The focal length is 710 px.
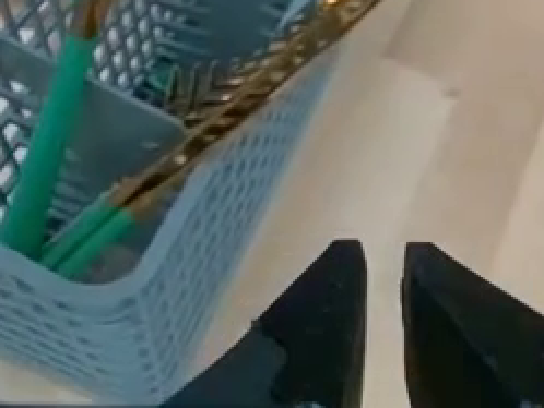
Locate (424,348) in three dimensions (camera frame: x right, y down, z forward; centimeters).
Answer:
(1.9, 1.8, 8.8)

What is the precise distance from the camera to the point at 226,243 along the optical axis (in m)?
0.272

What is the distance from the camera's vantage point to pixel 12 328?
0.760 ft

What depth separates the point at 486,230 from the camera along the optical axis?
34.2 cm

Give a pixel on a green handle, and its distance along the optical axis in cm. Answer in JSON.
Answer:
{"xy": [51, 140], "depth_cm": 20.8}

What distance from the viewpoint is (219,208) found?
23.0 cm

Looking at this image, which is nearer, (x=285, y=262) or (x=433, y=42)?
(x=285, y=262)

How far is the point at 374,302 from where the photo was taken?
0.320 m

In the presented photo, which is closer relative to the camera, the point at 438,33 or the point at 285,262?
the point at 285,262

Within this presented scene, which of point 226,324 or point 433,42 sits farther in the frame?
point 433,42

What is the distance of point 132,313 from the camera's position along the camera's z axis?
184 millimetres

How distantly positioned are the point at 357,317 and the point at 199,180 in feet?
0.382

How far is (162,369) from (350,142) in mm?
164

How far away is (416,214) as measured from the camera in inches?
13.54

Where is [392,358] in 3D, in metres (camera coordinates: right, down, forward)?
(0.052, 0.066, 0.307)

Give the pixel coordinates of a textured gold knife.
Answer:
(311, 16)

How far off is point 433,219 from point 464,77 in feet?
0.319

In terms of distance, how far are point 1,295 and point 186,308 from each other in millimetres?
66

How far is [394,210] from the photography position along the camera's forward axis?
0.345 meters
